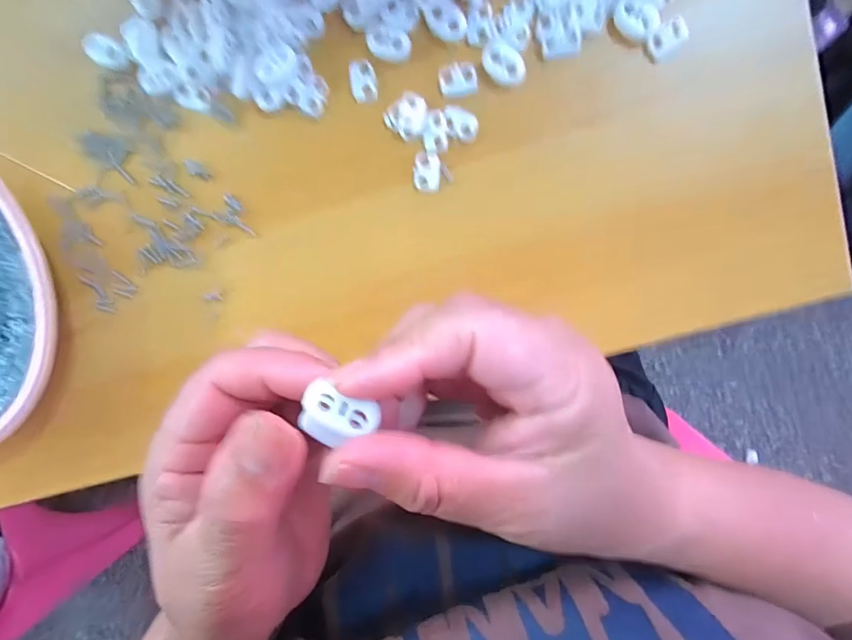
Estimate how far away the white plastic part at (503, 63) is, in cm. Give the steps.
Endpoints: (501, 39), (501, 85)
Physical span ≈ 2.3 cm
Apparent span = 85 - 39 = 46 px
Focal length ≈ 440 px
Distance from the camera = focal length * physical span / apparent span = 440 * 2.3 / 46 = 22.0 cm
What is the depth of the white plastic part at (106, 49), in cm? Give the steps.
Endpoints: (82, 39), (130, 64)
Physical span ≈ 2.8 cm
Apparent span = sqrt((130 - 82)^2 + (64 - 39)^2) = 54 px
Distance from the camera = focal length * physical span / apparent span = 440 * 2.8 / 54 = 22.8 cm
